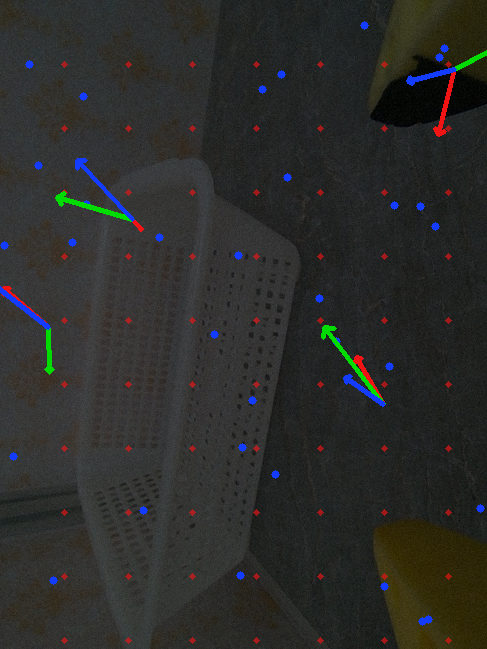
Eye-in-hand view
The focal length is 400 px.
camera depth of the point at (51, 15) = 386 millimeters
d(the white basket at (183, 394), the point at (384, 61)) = 189 millimeters
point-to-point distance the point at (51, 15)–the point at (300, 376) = 420 millimeters
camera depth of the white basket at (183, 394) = 233 millimeters
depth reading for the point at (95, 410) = 466 millimeters
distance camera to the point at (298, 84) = 324 millimeters
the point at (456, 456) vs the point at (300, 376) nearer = the point at (456, 456)
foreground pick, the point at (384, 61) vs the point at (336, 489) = the point at (384, 61)
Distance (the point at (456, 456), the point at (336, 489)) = 91 millimeters
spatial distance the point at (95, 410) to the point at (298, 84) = 394 millimeters
